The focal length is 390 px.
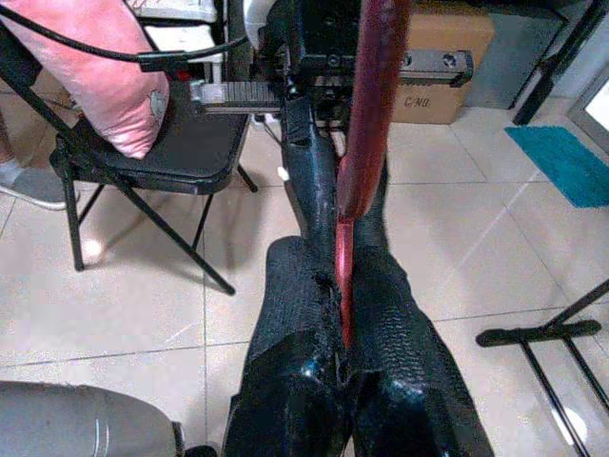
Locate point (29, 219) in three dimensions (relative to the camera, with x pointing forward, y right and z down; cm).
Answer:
(113.2, -83.5, -1.9)

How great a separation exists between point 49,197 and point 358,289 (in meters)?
1.372

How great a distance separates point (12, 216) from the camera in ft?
3.697

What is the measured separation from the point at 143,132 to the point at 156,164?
0.070 metres

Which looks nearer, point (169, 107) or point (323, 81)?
point (323, 81)

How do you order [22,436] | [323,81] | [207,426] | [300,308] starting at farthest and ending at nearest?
1. [207,426]
2. [22,436]
3. [323,81]
4. [300,308]

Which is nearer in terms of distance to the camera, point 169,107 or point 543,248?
point 169,107

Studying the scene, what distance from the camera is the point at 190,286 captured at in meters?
1.066

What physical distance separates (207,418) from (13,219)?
2.755ft

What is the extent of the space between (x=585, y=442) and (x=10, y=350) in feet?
4.442

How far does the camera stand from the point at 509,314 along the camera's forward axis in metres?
1.059

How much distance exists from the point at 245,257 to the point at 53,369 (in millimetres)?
540

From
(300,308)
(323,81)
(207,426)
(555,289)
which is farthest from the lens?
(555,289)

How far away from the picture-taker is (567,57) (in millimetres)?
1480

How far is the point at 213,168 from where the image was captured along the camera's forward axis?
82.6 centimetres

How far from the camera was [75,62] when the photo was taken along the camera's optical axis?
653mm

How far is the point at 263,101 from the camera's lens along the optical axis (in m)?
0.175

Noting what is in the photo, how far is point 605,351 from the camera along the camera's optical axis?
1.030 metres

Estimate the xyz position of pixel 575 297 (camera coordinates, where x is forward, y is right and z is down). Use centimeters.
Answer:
(112.5, 79.7, 21.3)

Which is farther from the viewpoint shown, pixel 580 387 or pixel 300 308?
pixel 580 387

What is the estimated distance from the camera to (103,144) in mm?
815

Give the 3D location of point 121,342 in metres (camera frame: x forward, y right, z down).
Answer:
(0.943, -0.462, 0.290)

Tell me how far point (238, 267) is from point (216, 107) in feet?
3.166
